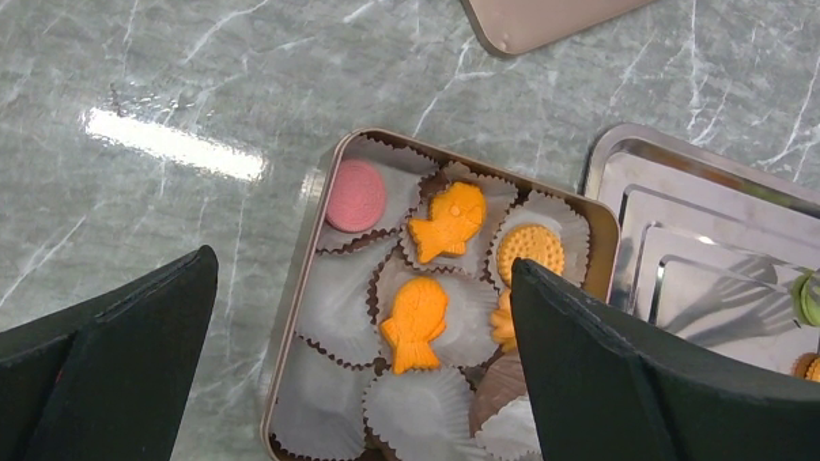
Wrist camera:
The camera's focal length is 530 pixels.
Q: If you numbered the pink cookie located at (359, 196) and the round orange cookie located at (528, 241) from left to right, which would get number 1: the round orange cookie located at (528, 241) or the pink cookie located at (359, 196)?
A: The pink cookie
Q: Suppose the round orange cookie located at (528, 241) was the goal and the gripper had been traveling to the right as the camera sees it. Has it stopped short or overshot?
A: Stopped short
